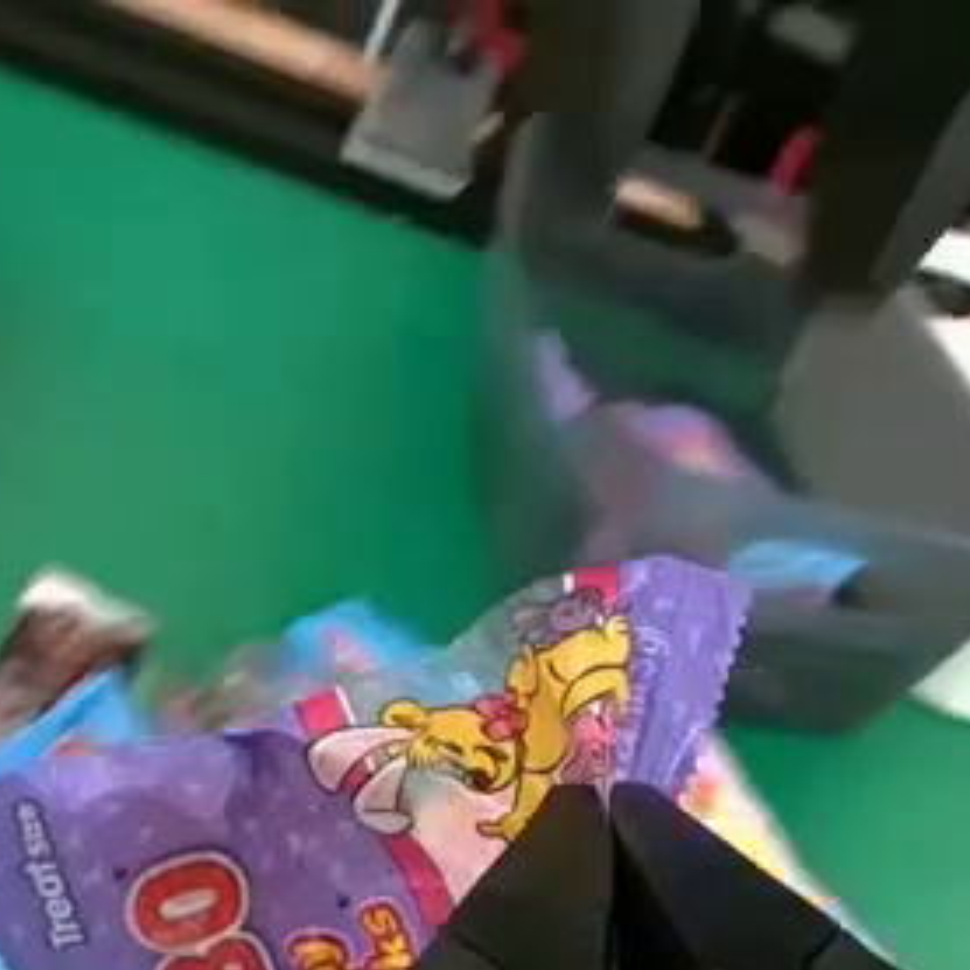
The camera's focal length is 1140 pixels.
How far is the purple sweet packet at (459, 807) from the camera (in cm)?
12.1
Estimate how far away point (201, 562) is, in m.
0.296
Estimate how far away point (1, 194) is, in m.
0.383
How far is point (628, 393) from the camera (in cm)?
43.1
